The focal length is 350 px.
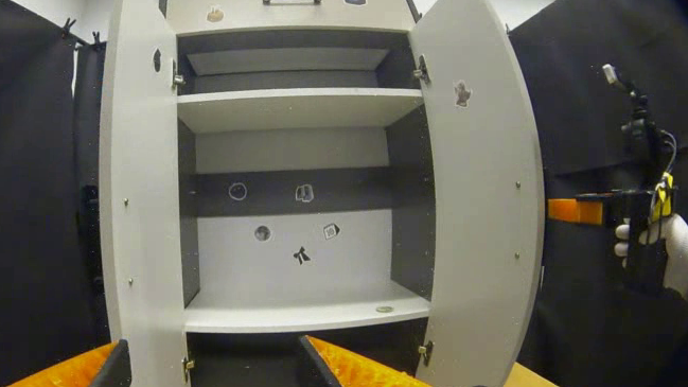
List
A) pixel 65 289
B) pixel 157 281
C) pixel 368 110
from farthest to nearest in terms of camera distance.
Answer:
pixel 65 289, pixel 368 110, pixel 157 281

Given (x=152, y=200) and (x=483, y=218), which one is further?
(x=483, y=218)

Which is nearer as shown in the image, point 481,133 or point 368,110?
point 481,133

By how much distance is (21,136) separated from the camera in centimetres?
63.3

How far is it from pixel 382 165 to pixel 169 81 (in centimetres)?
54.3

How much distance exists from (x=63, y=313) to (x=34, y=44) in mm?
1022

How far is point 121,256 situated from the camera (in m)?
0.269

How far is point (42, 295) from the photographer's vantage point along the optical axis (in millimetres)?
680

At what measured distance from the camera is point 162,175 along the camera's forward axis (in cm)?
40.9

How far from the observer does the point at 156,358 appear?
328 millimetres

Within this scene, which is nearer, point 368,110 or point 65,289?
point 368,110

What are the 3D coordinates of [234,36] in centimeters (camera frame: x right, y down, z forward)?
(-17.5, -32.7, 54.3)

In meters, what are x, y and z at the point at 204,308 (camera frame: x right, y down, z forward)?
(-0.253, 0.252, 0.583)

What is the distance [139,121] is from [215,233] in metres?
0.461

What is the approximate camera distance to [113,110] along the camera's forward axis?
263 millimetres

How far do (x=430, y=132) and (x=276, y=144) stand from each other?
1.195ft

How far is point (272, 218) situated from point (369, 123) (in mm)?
337

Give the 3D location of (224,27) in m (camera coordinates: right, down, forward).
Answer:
(-0.186, -0.337, 0.515)

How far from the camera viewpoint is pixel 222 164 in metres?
0.743

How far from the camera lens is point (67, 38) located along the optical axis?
78.6 centimetres

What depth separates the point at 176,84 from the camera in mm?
482

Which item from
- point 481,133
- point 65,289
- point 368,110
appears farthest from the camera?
point 65,289

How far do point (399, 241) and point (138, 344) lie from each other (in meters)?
0.619
